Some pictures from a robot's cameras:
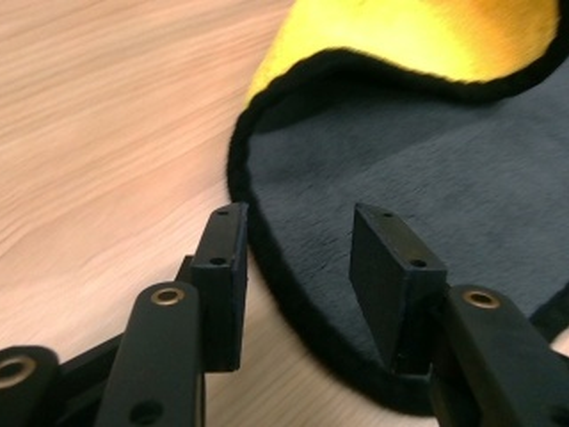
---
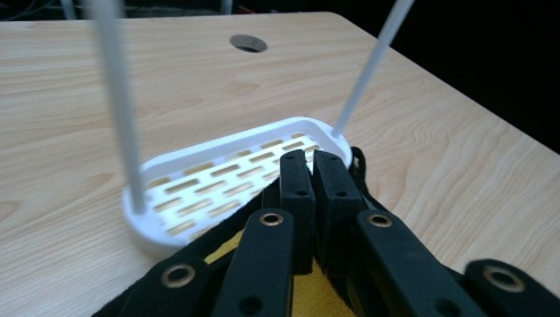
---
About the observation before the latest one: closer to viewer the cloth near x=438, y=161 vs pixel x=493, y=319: Pixel x=493, y=319.
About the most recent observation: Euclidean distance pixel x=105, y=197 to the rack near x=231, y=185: 8.1 cm.
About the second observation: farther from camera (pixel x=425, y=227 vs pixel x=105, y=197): Pixel x=425, y=227.
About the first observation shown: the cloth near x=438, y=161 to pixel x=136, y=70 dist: 14.3 cm.
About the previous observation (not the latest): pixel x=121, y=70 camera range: 17.7 cm.
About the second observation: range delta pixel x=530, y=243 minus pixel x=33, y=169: 5.6 cm.
